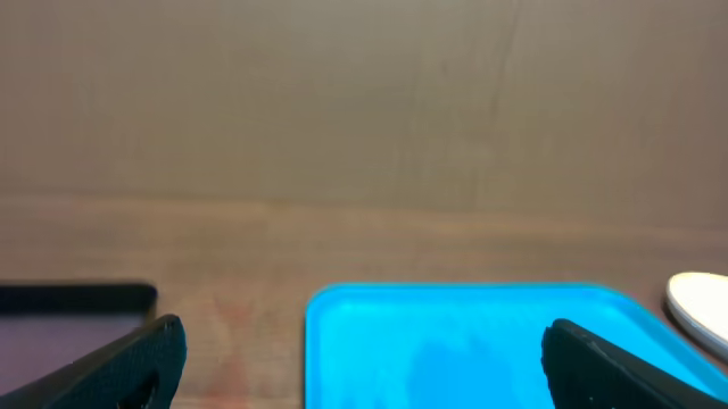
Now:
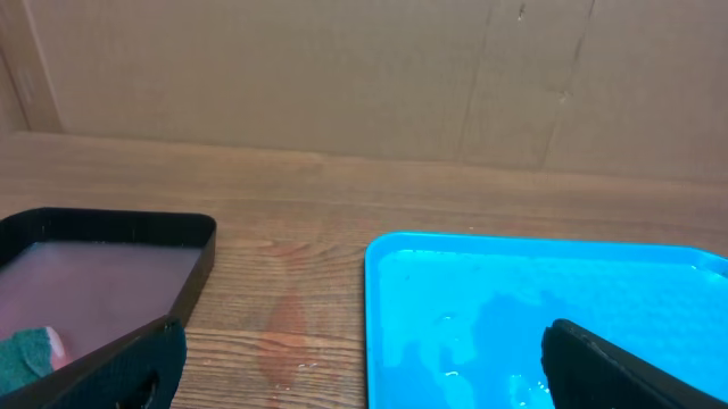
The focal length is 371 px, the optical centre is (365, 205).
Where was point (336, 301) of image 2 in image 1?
[278, 360]
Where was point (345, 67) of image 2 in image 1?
[286, 124]
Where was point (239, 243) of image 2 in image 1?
[181, 306]
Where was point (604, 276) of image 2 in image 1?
[521, 316]
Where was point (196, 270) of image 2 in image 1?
hidden
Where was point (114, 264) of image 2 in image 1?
[46, 338]
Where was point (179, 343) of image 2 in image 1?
on the gripper
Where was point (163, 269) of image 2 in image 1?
[101, 340]
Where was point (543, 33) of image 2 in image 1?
[463, 95]
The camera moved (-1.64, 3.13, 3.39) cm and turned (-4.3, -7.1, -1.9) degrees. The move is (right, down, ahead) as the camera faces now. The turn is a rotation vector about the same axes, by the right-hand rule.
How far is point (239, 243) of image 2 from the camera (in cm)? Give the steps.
In image 1: (181, 306)
Lens distortion: small
Without the rotation = (181, 306) rotated by (4.3, 7.1, 1.9) degrees = (235, 267)
Parallax in y = 267 - 243 = 24 px
Pixels from centre = 267 - 205 = 62 px
Depth = (focal length × move down - pixels from centre × move ahead) / parallax = (371 × 3.13 - 62 × 3.39) / 24 = (1161.23 - 210.18) / 24 = 951.05 / 24 = 39.6 cm
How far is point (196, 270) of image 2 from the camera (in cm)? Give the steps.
In image 1: hidden, so can't triangulate
Depth ≈ 30.2 cm
